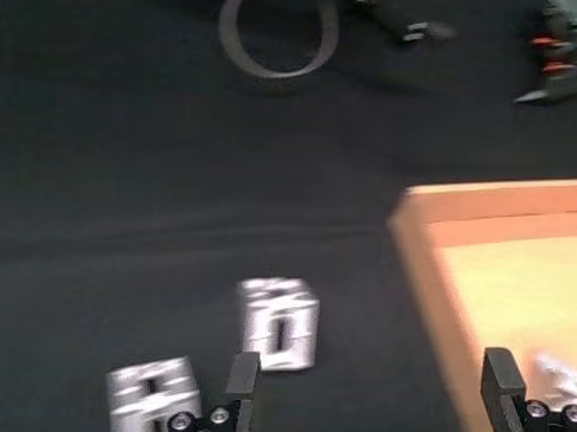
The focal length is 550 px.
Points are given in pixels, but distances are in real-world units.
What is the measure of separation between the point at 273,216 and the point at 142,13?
0.21m

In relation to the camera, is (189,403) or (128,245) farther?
(128,245)

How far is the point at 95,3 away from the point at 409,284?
0.33m

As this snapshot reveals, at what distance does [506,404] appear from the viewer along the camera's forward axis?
0.463 feet

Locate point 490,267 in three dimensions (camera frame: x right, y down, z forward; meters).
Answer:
(0.147, 0.037, 0.391)

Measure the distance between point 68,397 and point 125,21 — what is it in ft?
0.96

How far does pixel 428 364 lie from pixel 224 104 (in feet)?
0.77

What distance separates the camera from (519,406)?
14.0 centimetres

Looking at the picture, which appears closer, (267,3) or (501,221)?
(501,221)

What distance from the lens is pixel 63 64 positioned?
401 mm

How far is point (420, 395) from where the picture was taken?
32.5 cm

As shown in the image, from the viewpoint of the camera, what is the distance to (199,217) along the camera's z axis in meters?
0.36

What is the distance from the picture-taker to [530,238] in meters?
0.41

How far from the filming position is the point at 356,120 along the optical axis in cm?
44.1

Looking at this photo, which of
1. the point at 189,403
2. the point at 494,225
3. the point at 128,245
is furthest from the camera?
the point at 494,225

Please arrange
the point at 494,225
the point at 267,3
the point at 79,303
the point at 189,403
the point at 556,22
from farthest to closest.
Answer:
1. the point at 556,22
2. the point at 267,3
3. the point at 494,225
4. the point at 79,303
5. the point at 189,403

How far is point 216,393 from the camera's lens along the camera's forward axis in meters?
0.30

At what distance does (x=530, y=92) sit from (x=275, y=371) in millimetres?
387

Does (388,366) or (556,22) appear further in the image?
(556,22)

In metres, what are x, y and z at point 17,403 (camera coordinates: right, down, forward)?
(-0.130, 0.090, 0.279)

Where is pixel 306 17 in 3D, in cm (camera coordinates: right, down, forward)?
(1.7, -18.4, 49.6)

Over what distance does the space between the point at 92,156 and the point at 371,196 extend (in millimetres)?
194

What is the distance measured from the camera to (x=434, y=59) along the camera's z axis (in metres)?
0.52
